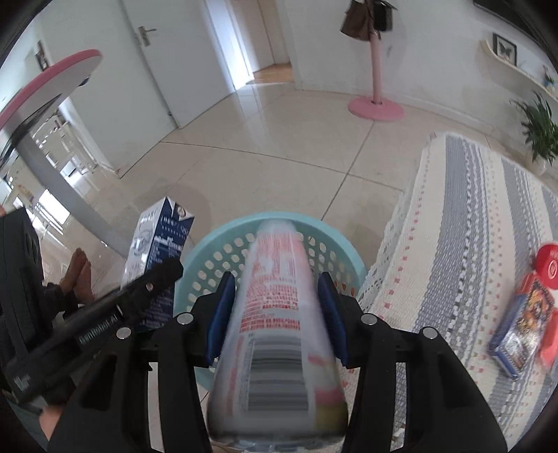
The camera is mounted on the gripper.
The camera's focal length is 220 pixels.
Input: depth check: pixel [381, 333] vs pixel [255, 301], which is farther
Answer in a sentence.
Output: Measured from the camera, the farther of pixel [381, 333] and pixel [255, 301] is pixel [255, 301].
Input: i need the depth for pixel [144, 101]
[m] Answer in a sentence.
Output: Looking through the camera, pixel [144, 101] is about 1.228 m away.
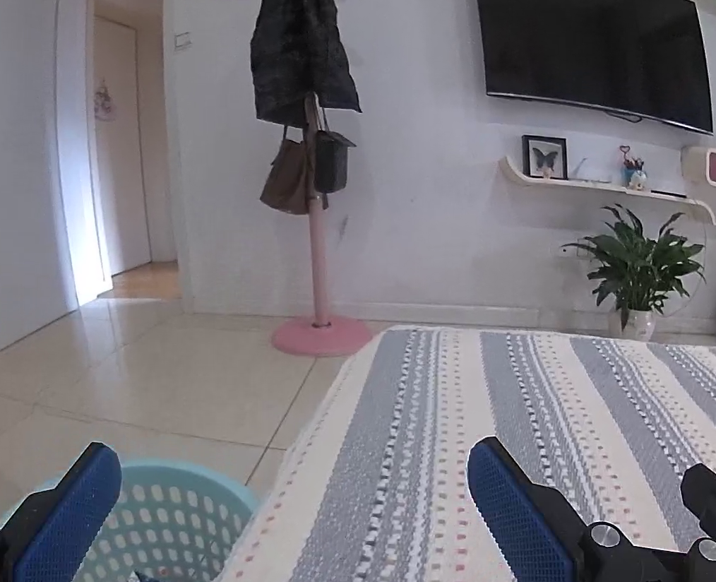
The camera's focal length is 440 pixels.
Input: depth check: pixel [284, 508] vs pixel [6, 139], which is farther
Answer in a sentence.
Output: Measured from the camera, the farther of pixel [284, 508] and pixel [6, 139] is pixel [6, 139].
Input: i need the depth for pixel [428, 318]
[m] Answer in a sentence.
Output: Looking through the camera, pixel [428, 318] is about 1.752 m away.
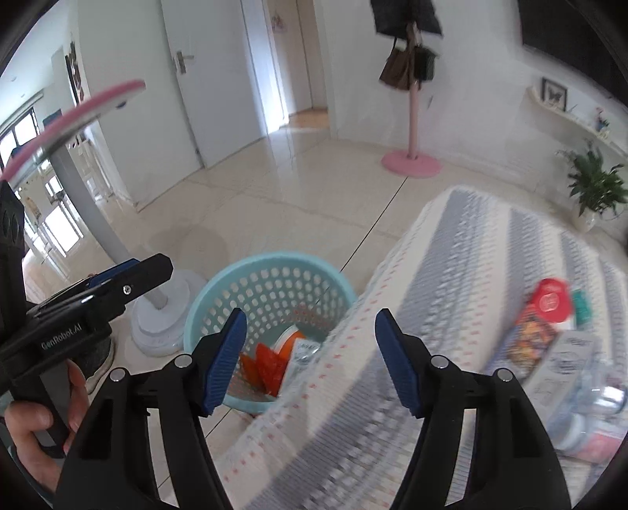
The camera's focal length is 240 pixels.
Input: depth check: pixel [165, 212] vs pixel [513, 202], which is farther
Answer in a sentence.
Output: Measured from the camera, the farther of pixel [165, 212] and pixel [513, 202] is pixel [165, 212].
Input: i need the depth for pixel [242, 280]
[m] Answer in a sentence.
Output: Looking through the camera, pixel [242, 280] is about 0.430 m away.
